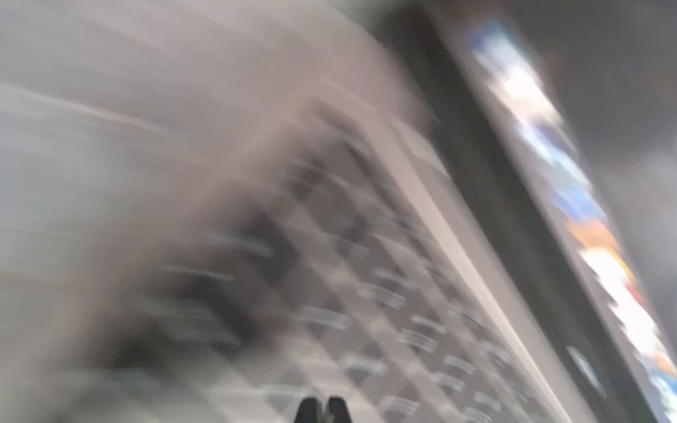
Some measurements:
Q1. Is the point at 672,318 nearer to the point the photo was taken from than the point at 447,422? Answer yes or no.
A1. Yes.

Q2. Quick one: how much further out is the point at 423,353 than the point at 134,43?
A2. Approximately 52mm.

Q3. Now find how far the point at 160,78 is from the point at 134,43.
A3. Approximately 9mm.

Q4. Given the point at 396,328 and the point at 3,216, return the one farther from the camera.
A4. The point at 396,328.

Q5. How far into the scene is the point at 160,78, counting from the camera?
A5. Approximately 97mm.

